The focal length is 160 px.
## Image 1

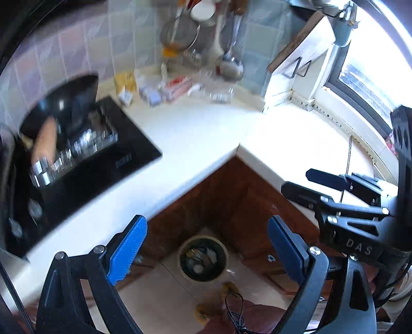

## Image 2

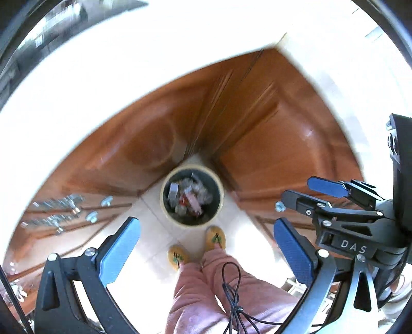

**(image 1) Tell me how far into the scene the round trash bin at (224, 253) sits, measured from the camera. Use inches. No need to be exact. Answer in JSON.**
{"result_in": 27}

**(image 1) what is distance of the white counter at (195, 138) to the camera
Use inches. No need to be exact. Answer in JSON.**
{"result_in": 14}

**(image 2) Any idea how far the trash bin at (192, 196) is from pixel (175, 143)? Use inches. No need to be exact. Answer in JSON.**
{"result_in": 13}

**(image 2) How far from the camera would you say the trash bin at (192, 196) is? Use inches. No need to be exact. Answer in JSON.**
{"result_in": 27}

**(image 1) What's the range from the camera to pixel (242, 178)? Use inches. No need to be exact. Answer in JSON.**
{"result_in": 17}

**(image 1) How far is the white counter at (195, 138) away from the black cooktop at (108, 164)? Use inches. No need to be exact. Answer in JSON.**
{"result_in": 8}

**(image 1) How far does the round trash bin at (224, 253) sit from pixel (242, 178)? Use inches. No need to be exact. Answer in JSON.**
{"result_in": 18}

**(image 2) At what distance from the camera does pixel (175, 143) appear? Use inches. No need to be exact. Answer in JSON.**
{"result_in": 16}

